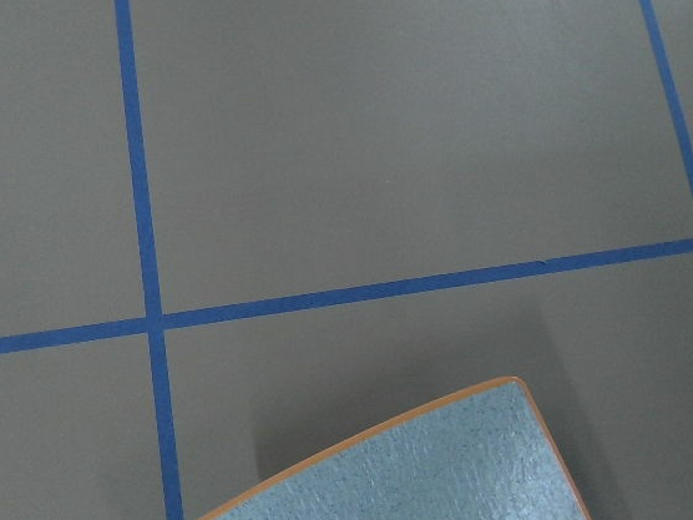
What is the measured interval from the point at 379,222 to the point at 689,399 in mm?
252

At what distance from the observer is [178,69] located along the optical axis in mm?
408

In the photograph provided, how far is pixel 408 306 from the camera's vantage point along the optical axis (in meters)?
0.397

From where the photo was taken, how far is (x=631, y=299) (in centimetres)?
42.0

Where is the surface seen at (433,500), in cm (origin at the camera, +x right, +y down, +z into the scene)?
(4.9, 13.7, 32.9)

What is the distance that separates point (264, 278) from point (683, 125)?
13.50 inches

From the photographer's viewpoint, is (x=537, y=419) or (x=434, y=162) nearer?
(x=537, y=419)

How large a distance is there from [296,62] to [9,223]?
22.3cm

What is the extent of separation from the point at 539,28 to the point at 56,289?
39.9cm

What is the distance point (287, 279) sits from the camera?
390mm

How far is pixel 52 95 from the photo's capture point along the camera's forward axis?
392mm

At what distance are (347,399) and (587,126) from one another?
0.272 metres

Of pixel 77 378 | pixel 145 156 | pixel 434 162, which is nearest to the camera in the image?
pixel 77 378

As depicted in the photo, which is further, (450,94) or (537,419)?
(450,94)

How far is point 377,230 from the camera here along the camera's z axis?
15.93 inches

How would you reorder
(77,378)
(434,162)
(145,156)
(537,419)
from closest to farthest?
1. (537,419)
2. (77,378)
3. (145,156)
4. (434,162)

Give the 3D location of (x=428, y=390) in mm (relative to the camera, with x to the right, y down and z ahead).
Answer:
(55, 88, 389)

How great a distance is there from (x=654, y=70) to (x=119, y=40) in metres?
0.406

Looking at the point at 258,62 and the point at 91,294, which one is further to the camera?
the point at 258,62

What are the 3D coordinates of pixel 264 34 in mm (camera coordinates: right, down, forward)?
(-59, -164, 421)

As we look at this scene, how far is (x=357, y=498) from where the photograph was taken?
1.046 feet

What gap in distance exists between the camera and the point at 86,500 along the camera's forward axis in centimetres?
34.8

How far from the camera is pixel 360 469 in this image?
319 mm
